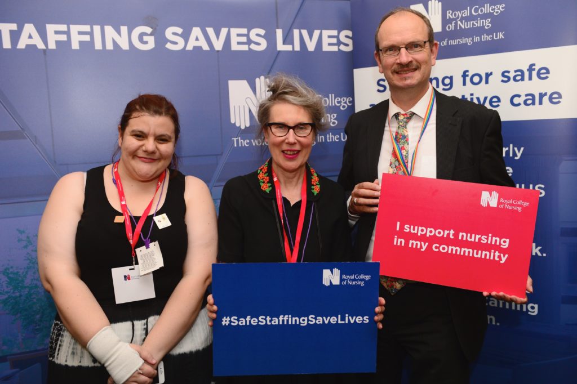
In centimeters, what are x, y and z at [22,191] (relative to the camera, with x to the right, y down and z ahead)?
(-164, 0, 274)

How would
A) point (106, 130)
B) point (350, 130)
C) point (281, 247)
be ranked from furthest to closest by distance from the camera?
point (106, 130) → point (350, 130) → point (281, 247)

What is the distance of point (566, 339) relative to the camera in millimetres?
2615

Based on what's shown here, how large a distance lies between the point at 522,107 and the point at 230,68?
1.85 meters

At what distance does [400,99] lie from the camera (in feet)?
7.20

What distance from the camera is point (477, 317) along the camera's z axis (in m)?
2.13

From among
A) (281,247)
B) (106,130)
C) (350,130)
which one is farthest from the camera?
(106,130)

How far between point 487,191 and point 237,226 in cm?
110

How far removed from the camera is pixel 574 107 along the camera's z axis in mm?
2432

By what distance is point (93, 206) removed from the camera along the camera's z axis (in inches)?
78.9

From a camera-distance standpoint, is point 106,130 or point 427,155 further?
point 106,130

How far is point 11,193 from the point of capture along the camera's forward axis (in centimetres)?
271

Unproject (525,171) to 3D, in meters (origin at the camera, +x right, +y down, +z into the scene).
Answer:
(1.41, -0.12, 2.63)

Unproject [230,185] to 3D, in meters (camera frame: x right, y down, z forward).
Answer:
(-0.28, -0.03, 2.13)

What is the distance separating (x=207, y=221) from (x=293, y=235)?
0.42m

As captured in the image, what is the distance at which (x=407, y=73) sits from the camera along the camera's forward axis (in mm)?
2102

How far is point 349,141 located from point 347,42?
1.23 metres

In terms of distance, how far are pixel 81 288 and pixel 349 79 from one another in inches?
91.8

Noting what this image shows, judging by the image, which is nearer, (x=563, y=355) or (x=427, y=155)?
(x=427, y=155)

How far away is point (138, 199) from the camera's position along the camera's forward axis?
208 centimetres

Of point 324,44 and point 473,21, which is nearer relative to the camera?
point 473,21

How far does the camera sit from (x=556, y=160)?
2529 millimetres

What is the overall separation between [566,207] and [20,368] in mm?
3495
